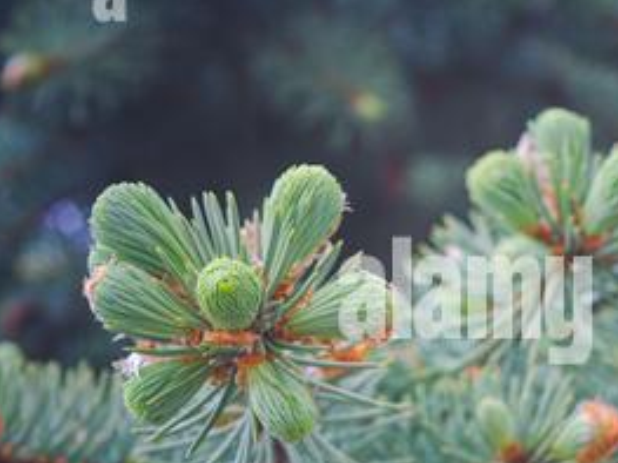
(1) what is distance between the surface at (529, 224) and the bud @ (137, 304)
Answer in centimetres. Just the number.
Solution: 10.5
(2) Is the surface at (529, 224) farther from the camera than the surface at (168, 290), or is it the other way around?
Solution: surface at (529, 224)
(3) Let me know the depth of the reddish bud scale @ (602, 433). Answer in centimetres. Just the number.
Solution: 35.9
